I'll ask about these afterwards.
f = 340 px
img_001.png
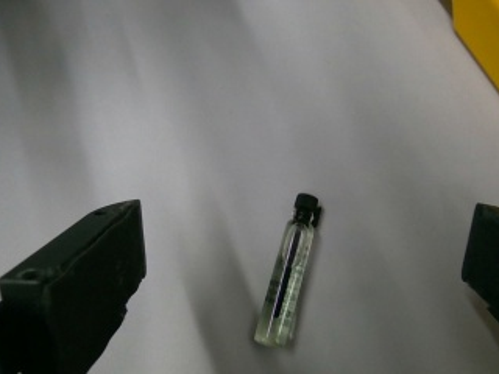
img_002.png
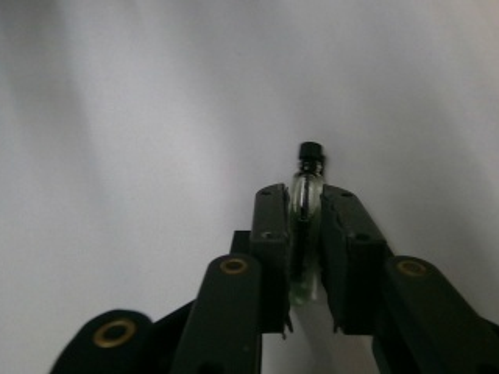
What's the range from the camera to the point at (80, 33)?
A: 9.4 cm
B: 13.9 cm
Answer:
B: 13.9 cm
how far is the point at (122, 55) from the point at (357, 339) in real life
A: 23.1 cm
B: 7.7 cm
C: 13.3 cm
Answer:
C: 13.3 cm
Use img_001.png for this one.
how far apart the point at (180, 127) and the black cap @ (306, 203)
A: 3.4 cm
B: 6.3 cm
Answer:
B: 6.3 cm
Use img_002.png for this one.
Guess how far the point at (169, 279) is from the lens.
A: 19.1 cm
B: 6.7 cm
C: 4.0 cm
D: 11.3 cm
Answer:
D: 11.3 cm
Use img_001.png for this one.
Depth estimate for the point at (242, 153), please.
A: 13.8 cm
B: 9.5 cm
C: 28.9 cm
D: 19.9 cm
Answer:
A: 13.8 cm
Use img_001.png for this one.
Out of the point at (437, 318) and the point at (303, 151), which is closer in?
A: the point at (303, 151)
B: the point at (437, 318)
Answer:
B: the point at (437, 318)
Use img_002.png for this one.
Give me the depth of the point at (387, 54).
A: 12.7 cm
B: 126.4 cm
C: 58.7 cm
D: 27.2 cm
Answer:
A: 12.7 cm
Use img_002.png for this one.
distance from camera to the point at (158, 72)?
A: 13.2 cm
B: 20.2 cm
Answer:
A: 13.2 cm
